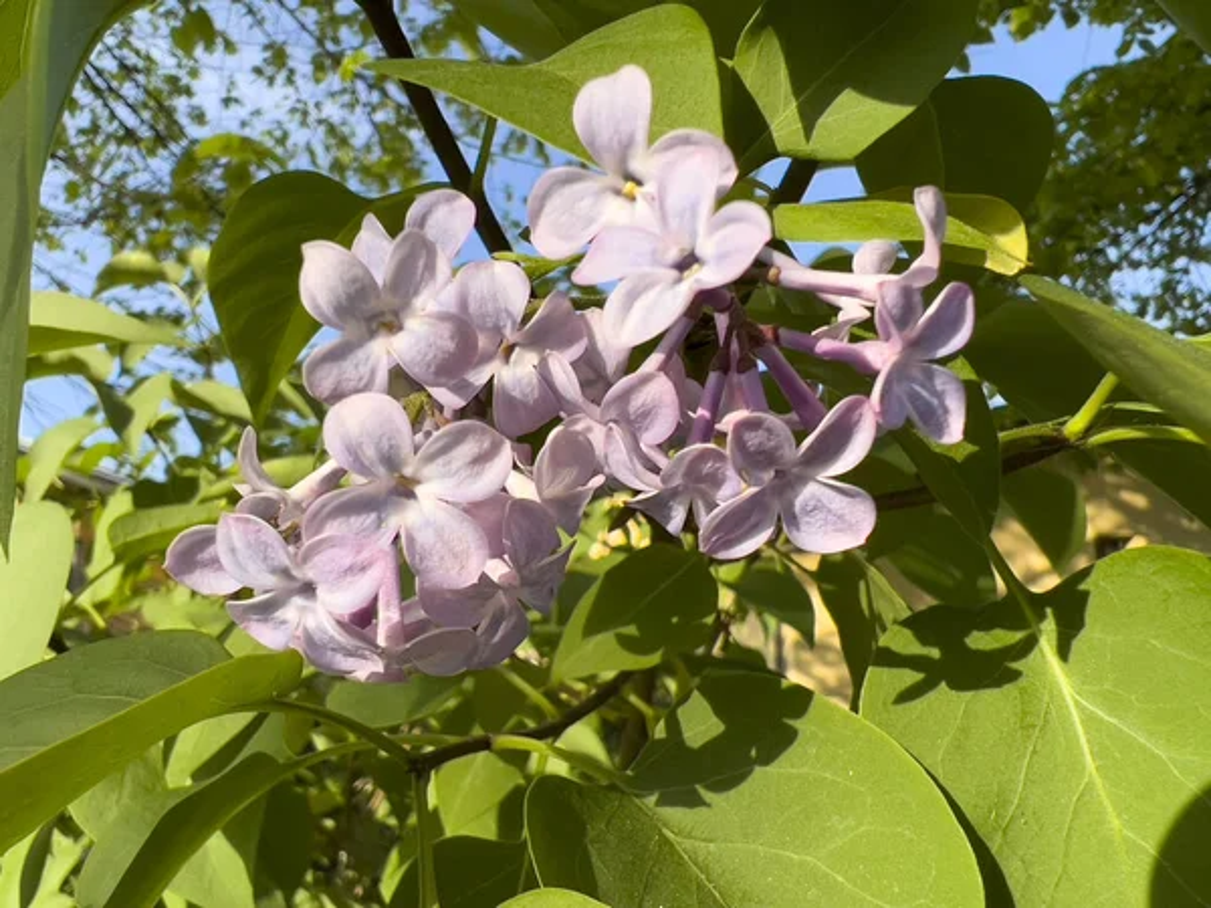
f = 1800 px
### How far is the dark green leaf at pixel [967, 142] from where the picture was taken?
~26.8 centimeters.

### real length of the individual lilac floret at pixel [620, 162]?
~2.1 centimeters.

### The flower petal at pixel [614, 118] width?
~0.8 centimeters.

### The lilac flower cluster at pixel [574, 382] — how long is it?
~9.0 centimeters.

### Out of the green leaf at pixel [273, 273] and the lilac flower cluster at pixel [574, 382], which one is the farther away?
The green leaf.

